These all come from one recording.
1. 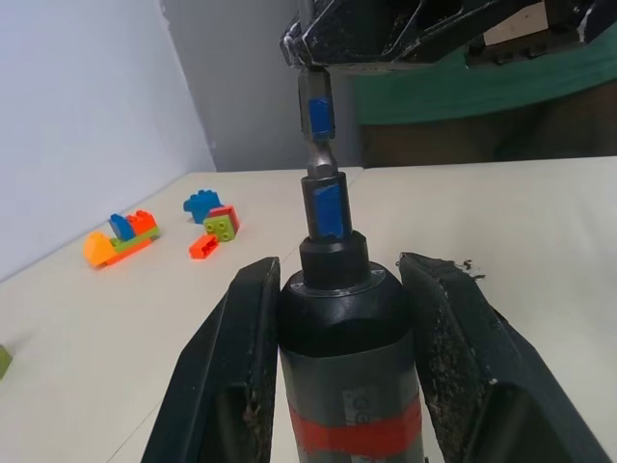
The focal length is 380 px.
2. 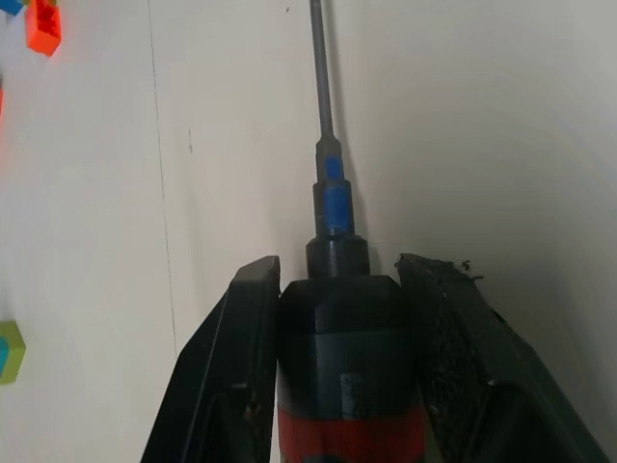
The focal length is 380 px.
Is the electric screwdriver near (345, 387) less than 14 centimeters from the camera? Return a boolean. True
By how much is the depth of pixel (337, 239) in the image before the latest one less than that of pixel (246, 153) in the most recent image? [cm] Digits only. 5.6
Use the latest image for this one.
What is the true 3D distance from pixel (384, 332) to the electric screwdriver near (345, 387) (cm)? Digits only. 1.4
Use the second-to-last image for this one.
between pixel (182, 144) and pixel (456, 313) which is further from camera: pixel (182, 144)
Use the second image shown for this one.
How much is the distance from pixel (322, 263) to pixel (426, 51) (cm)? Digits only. 6.2
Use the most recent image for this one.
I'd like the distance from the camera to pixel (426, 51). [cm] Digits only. 10.0
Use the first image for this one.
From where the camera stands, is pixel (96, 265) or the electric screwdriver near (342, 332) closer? electric screwdriver near (342, 332)
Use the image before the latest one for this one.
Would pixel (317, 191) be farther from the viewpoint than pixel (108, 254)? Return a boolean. False
